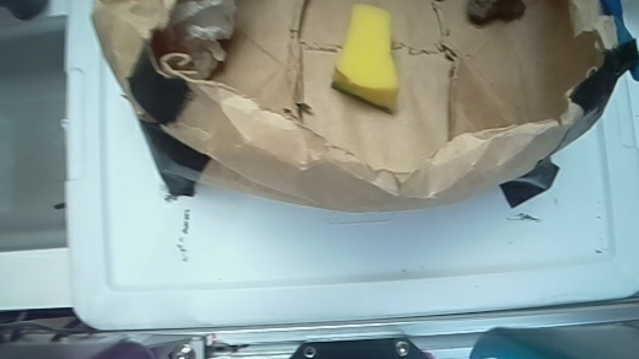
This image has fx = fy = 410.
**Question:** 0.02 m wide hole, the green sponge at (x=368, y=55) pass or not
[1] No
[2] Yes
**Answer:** [1]

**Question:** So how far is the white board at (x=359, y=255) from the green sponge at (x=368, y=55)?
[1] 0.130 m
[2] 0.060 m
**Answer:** [1]

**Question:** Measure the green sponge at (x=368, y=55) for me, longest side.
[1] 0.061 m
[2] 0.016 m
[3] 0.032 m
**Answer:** [1]

